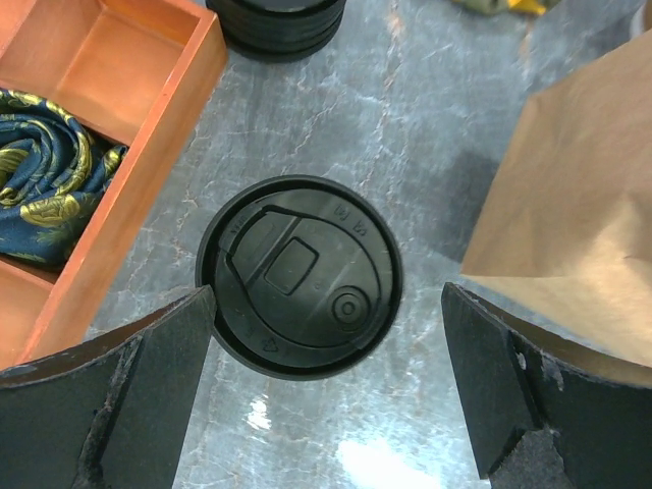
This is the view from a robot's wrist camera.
Operator: Euclidean distance, fingertips → the orange divided tray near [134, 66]?
1. 21.8 cm
2. 43.2 cm
3. 85.3 cm
4. 168.5 cm
Robot: 1.
Operator: How far do the fingertips need to slide left or right to match up with the paper bag near [562, 239]?
1. 9.4 cm to the right
2. 9.4 cm to the left
Robot: 1.
Operator: Relative to the gripper, how far over to the left or right is the round black lid near [300, 260], in cm?
Robot: 1.1 cm to the left
